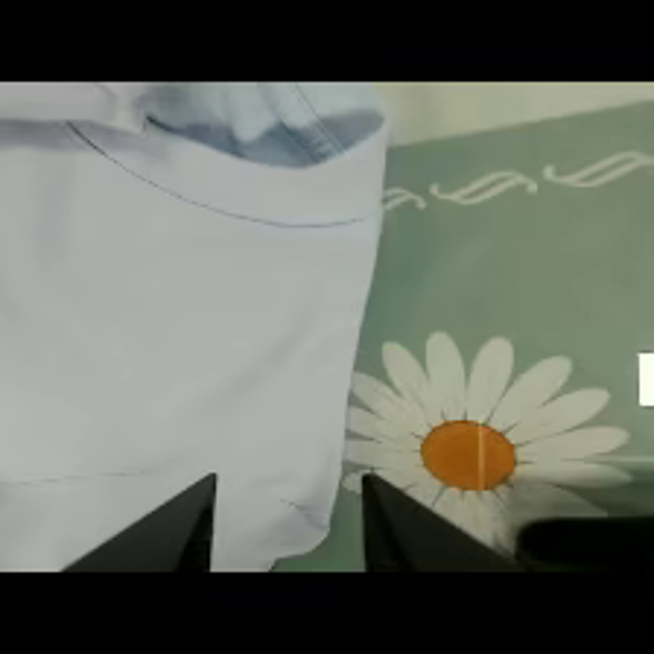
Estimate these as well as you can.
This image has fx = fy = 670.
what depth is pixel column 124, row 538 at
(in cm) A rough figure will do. 15
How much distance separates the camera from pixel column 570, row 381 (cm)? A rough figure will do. 25
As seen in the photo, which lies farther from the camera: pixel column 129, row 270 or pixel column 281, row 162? pixel column 129, row 270
